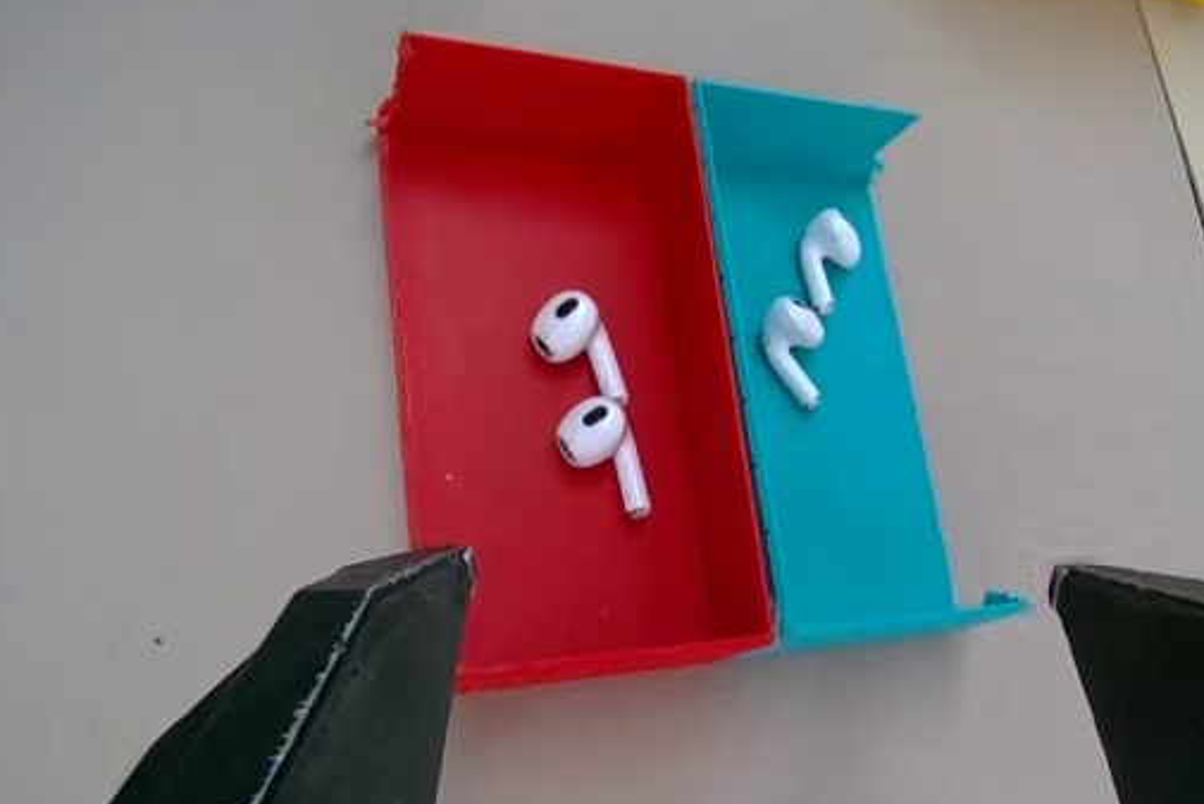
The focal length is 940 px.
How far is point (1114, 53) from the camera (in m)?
0.377
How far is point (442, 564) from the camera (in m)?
0.095
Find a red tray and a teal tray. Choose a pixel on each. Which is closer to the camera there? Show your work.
Red tray: pixel (449, 239), depth ≈ 23.9 cm
Teal tray: pixel (892, 502), depth ≈ 27.0 cm
Comparison: 23.9 < 27.0
Closer to the camera: red tray
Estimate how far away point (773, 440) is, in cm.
26.0
